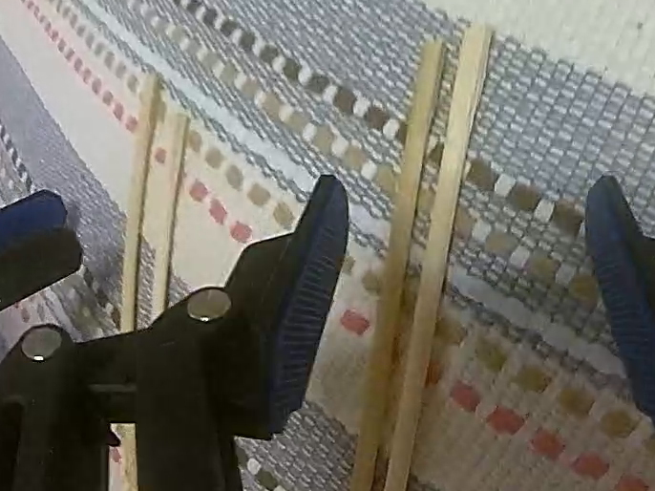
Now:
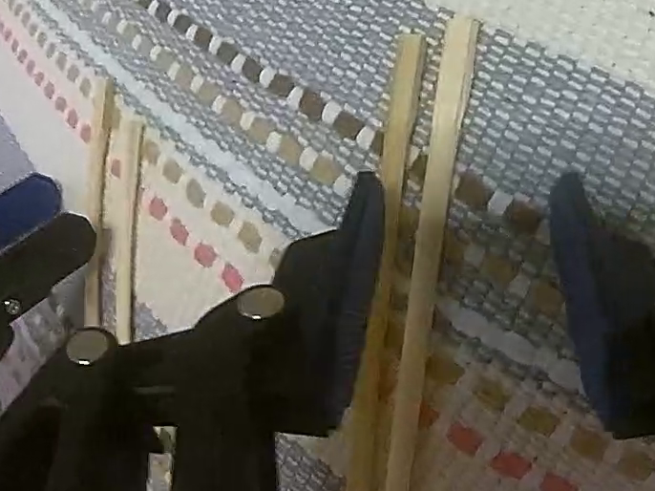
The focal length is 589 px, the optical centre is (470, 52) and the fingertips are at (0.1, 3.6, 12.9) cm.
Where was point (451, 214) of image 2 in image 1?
[462, 195]
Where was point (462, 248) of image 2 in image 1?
[471, 224]
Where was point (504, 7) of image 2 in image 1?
[514, 18]
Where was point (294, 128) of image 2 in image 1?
[328, 120]
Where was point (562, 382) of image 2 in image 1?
[554, 344]
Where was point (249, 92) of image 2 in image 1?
[288, 88]
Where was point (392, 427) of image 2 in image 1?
[402, 387]
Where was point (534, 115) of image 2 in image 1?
[536, 110]
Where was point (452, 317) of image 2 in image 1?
[459, 284]
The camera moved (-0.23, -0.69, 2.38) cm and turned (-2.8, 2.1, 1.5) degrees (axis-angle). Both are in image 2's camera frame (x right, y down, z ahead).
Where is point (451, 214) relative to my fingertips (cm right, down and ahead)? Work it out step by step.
Match in image 1: (462, 195)
Lens distortion: small
Without the rotation = (462, 195) rotated by (2.8, -2.1, -1.5) degrees = (444, 165)
Shift in y = 165 − 214 = -49 px
Pixels from centre = 165 − 52 = 113 px
Depth = (focal length × move down − pixels from centre × move ahead) / shift = (589 × (-0.69) − 113 × 2.38) / (-49) = (-406.41 − 268.94) / (-49) = -675.35 / (-49) = 13.8 cm
Right of the camera = (x − centre x) × depth / focal length = (451 − 470) × 13.8 / 589 = -0.4 cm
Down from the camera = (y − centre y) × depth / focal length = (214 − 52) × 13.8 / 589 = 3.8 cm
From the fingertips = (right, down, depth) − fingertips = (-0.4, 3.8, 13.8) − (0.1, 3.6, 12.9) = (-0.5, 0.2, 0.9) cm
Between the fingers? maybe
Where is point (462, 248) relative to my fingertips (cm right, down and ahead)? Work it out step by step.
Match in image 1: (471, 224)
Lens distortion: small
Without the rotation = (471, 224) rotated by (2.8, -2.1, -1.5) degrees = (454, 193)
Shift in y = 193 − 248 = -55 px
Pixels from centre = 193 − 52 = 141 px
Depth = (focal length × move down − pixels from centre × move ahead) / shift = (589 × (-0.69) − 141 × 2.38) / (-55) = (-406.41 − 335.58) / (-55) = -741.99 / (-55) = 13.5 cm
Right of the camera ≈ -0.2 cm
Down from the camera ≈ 4.7 cm
From the fingertips = (right, down, depth) − fingertips = (-0.2, 4.7, 13.5) − (0.1, 3.6, 12.9) = (-0.3, 1.1, 0.6) cm
Between the fingers? maybe
